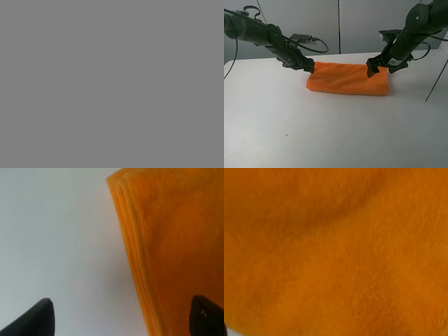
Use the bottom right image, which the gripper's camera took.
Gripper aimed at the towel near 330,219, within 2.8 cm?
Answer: Yep.
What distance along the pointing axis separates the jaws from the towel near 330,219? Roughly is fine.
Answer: 8 cm.
